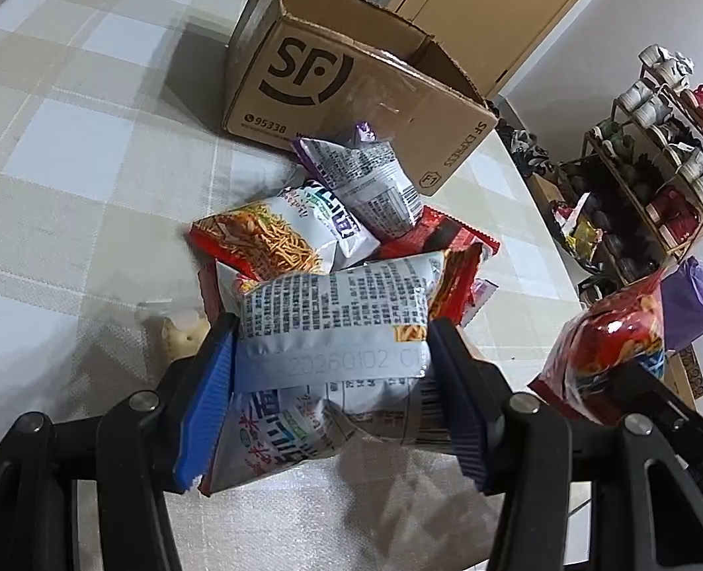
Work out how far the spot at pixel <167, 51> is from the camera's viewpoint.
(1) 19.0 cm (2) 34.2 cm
(2) 34.2 cm
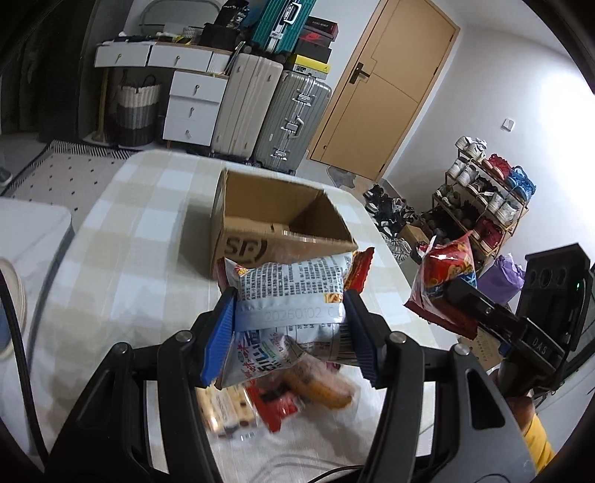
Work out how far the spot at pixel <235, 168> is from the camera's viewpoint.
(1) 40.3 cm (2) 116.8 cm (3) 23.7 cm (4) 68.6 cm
(4) 68.6 cm
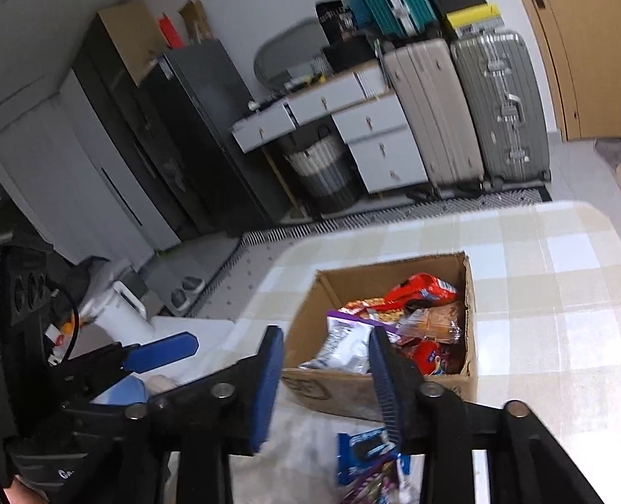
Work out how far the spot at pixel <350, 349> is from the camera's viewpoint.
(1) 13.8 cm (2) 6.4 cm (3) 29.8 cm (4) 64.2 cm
(3) 29.8 cm
